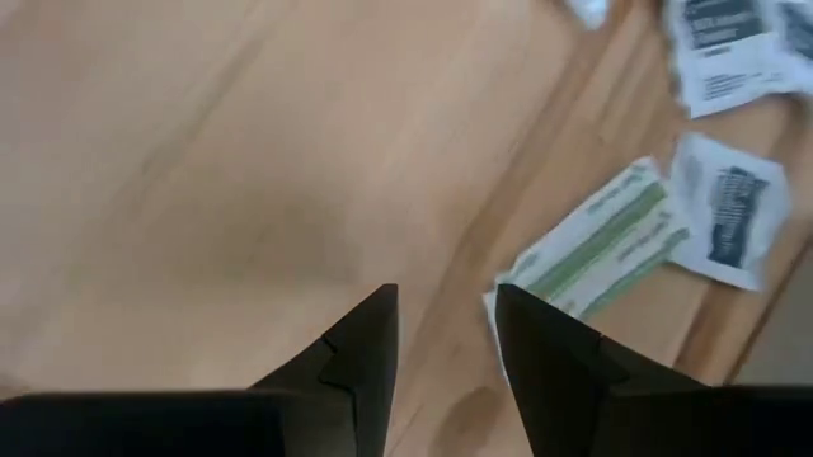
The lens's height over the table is 11.3 cm.
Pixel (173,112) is 0.0 cm above the table.
